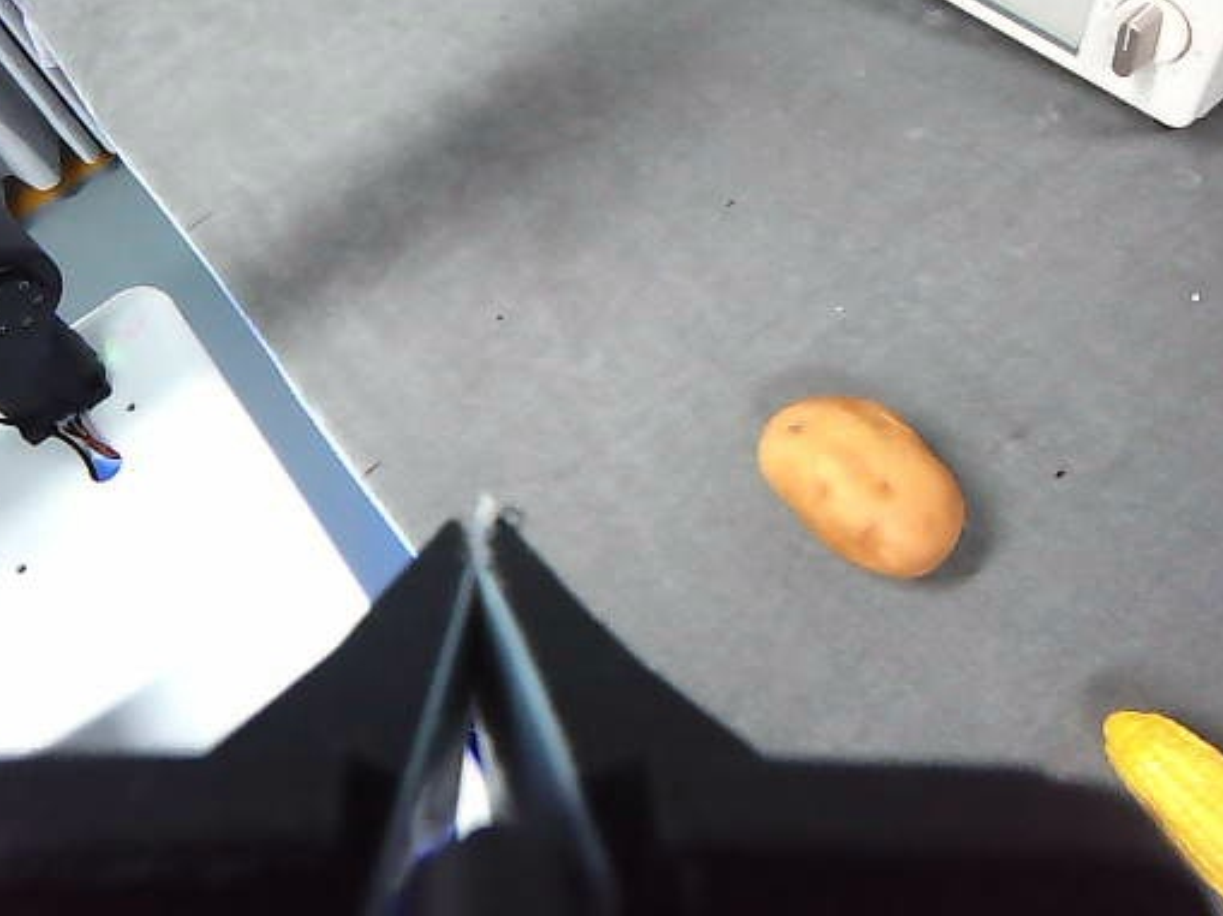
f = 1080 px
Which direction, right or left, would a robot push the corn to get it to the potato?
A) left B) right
A
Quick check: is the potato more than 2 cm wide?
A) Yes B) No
A
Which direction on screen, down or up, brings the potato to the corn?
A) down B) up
A
